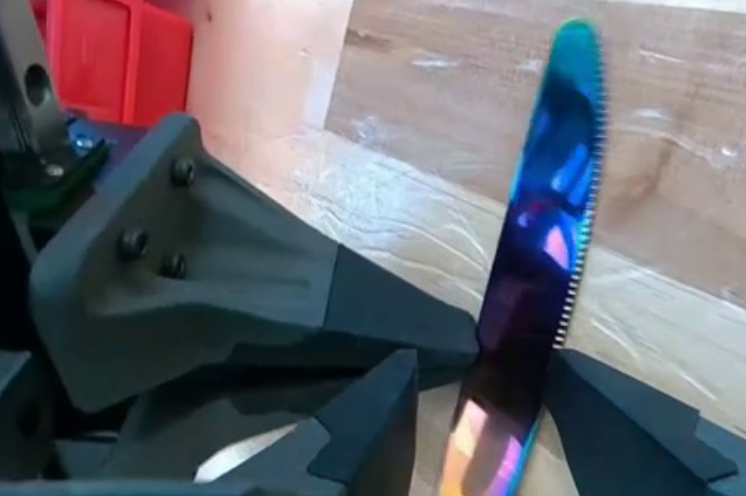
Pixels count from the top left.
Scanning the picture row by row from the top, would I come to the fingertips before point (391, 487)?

yes

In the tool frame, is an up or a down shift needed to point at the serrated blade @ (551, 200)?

up

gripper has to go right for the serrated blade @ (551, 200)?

yes

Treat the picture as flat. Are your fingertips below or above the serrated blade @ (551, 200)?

below

